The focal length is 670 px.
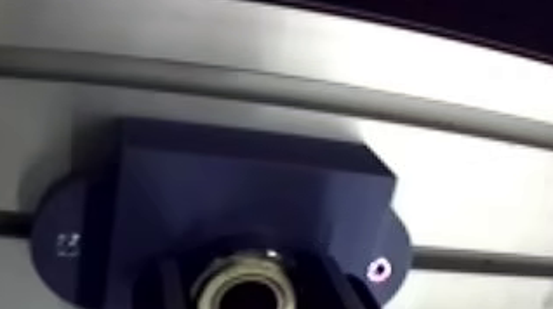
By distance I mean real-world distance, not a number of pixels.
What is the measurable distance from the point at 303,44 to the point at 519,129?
0.087 metres

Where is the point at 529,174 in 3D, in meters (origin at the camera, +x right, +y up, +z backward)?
(0.090, -0.005, -0.223)

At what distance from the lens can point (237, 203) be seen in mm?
173

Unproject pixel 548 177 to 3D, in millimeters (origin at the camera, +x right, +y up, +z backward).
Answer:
(98, -6, -226)

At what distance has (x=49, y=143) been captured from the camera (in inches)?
7.09

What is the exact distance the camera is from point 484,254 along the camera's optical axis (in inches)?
9.43

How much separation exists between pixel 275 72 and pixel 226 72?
1.4cm

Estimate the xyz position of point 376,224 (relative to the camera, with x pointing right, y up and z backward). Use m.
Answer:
(0.028, -0.019, -0.185)

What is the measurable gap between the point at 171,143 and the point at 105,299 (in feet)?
0.154

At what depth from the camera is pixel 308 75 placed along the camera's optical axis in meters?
0.190

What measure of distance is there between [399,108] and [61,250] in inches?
4.36

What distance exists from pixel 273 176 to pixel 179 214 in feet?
0.086

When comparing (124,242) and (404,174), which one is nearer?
(124,242)

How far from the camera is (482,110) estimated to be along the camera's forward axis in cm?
21.5

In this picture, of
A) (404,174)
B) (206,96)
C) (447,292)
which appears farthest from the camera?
(447,292)

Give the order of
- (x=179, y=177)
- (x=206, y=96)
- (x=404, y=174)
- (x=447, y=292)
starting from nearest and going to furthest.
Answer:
(x=179, y=177), (x=206, y=96), (x=404, y=174), (x=447, y=292)

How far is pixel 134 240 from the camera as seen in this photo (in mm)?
169

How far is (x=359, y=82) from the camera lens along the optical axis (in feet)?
0.638

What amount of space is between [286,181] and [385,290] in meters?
0.063

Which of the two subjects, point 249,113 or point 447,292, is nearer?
point 249,113

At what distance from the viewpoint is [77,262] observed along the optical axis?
18.4 centimetres

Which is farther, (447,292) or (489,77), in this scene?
(447,292)

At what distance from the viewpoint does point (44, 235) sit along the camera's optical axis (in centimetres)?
17.9
